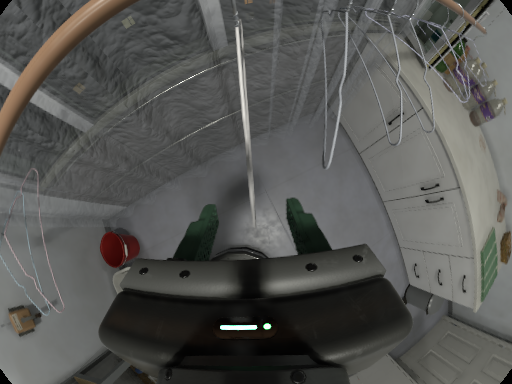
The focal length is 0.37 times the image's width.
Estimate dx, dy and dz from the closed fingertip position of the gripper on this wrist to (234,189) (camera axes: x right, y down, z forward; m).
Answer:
(-0.156, -0.035, 1.220)

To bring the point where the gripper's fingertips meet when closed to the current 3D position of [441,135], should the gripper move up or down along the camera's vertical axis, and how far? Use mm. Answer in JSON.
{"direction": "up", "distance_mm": 282}

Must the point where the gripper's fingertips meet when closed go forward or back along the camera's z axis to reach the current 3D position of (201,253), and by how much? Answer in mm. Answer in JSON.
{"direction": "back", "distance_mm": 58}

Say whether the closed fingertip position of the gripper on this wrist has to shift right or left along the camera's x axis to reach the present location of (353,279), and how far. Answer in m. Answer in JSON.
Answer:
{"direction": "right", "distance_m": 0.039}

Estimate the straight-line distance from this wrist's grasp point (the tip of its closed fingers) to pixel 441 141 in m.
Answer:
1.02

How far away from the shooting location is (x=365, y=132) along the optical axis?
1.14 meters

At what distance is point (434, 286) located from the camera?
82.9 centimetres

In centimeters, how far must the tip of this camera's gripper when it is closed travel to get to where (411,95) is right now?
103.2

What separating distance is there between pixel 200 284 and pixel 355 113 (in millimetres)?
1430

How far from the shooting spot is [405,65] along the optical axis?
1.911 ft

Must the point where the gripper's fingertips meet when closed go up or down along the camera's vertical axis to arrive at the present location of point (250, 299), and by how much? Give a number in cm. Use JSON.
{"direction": "down", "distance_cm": 1.9}

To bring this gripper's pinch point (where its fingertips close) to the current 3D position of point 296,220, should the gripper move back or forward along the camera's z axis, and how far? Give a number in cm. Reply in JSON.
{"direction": "back", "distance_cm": 3.9}

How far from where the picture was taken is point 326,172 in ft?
4.53

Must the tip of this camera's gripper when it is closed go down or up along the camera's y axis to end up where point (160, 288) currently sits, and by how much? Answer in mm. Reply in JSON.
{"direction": "down", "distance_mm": 20}

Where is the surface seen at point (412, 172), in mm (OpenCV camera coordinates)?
(946, -118, 851)

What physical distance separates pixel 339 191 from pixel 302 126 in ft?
1.97

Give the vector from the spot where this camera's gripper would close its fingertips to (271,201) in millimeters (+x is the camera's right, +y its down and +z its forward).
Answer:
(117, 52, 1200)

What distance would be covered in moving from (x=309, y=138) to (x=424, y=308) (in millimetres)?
1801

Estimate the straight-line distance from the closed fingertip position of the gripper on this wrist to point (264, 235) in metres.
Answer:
1.21

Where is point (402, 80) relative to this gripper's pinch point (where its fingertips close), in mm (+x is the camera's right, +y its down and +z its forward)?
(742, -579, 455)
